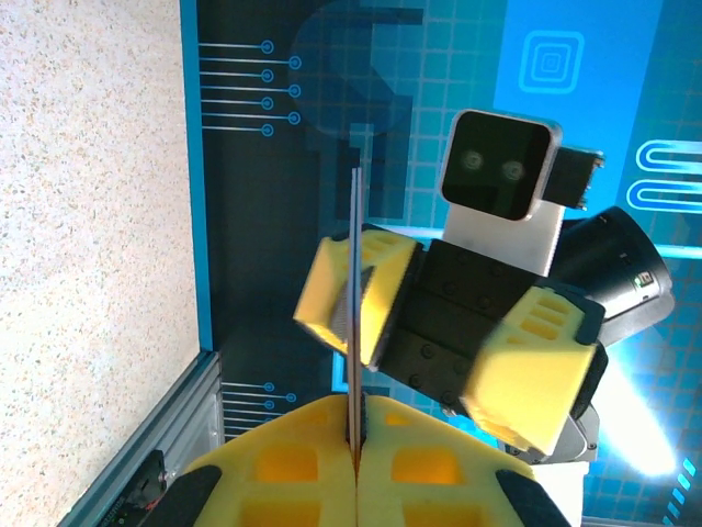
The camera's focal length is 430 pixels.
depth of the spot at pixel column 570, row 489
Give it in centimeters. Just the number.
29.5
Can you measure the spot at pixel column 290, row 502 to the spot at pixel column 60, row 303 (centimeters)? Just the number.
37.4
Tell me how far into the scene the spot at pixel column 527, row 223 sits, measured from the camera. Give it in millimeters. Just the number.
184
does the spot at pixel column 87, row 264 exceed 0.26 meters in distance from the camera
yep
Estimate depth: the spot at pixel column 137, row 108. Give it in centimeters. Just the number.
44.3
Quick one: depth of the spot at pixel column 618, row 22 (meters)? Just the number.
0.555
